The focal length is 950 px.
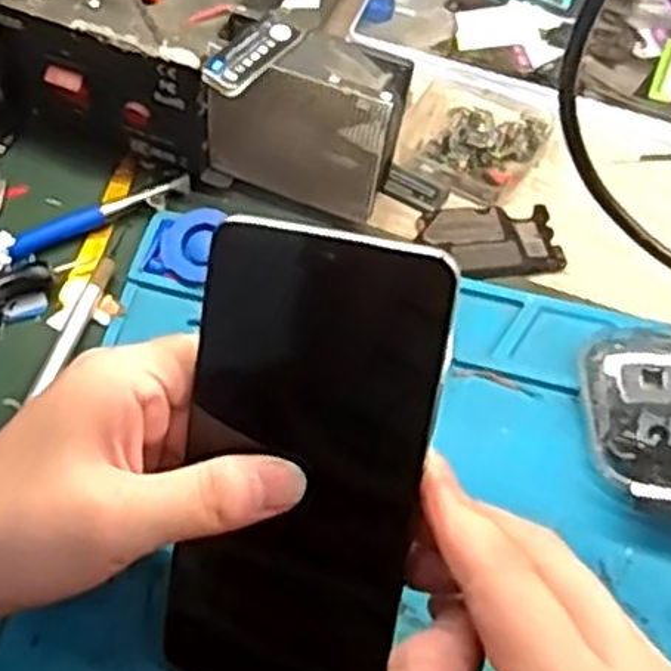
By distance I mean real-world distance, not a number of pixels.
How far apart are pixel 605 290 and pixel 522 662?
22.5 centimetres

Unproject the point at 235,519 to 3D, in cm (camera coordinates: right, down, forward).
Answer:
(-3.2, 5.5, 29.9)

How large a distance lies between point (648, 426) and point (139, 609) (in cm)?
20.3

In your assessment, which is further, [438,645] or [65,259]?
[65,259]

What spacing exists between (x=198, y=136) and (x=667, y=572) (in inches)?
10.04

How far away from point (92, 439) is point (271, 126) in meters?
0.169

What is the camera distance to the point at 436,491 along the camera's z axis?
0.299m

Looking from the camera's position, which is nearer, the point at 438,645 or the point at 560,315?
the point at 438,645

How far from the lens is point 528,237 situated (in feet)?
1.475

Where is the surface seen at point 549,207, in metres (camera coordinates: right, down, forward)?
(0.097, -0.061, 0.463)

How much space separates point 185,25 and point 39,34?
6.9 centimetres

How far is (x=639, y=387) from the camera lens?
1.315 feet

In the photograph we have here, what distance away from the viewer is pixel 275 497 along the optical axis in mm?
304

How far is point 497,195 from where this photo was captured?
459 millimetres

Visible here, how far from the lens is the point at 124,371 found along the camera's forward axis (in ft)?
0.968

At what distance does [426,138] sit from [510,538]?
24.2 centimetres

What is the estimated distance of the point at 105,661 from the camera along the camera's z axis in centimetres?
34.8

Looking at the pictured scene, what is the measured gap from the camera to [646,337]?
413mm

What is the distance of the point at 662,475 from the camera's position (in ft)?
1.248

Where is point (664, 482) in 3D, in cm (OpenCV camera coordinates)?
(11.5, 5.1, 37.9)
